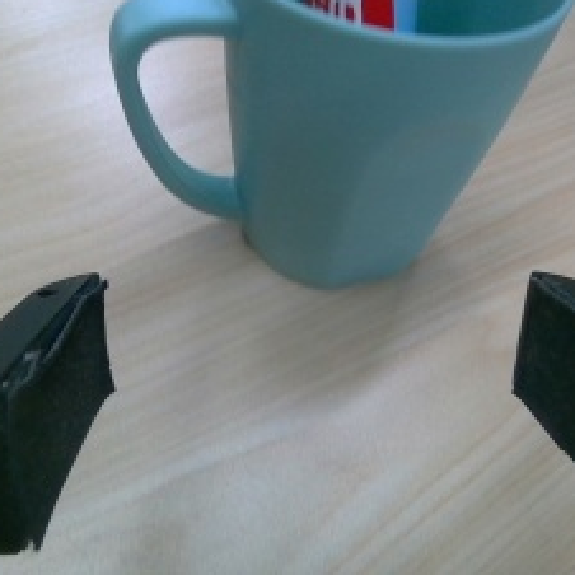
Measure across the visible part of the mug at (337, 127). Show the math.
Actual size ≈ 9.7 cm
Opposite edges: (131, 127), (499, 127)
Size in pixels = 499 − 131 = 368 px
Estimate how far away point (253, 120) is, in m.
0.149
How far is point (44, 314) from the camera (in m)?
0.082
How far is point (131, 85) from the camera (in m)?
0.139
